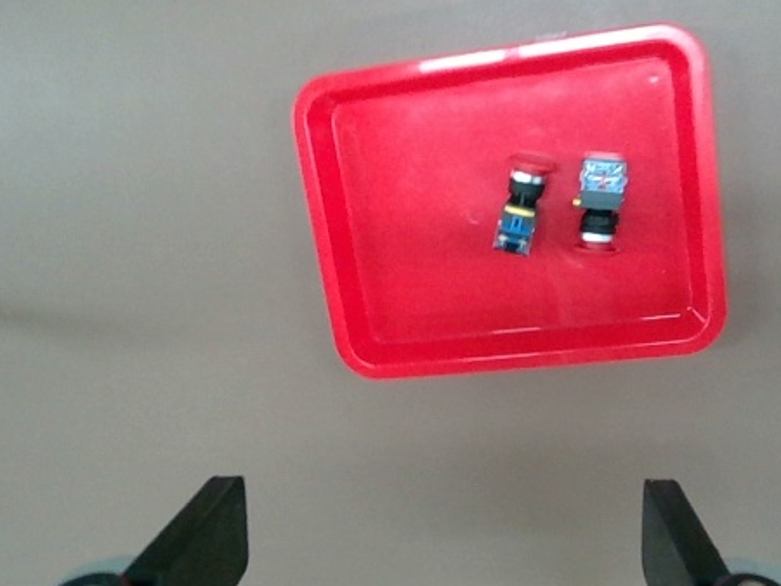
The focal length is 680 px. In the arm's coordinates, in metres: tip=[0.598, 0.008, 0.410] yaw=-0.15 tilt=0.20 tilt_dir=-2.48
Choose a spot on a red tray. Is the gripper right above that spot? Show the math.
Red tray: pixel (408, 144)
Where the gripper would land: (547, 197)
Error right in the image ≈ -0.116 m
Error up in the image ≈ 0.045 m
Image right, in the arm's axes = (cos(yaw), sin(yaw)) = (cos(-0.15), sin(-0.15)) = (0.989, -0.149)
Image up, in the arm's axes = (-sin(yaw), cos(yaw)) = (0.149, 0.989)
Move = error right · image right + error up · image up = -0.116 · (0.989, -0.149) + 0.045 · (0.149, 0.989) = (-0.108, 0.062) m
Target = tip + move = (0.598, 0.008) + (-0.108, 0.062) = (0.490, 0.070) m
Distance to move = √((-0.108)² + 0.062²) = 0.125 m
Lined up (within 0.02 m)? 0.125 ≥ 0.02, so no
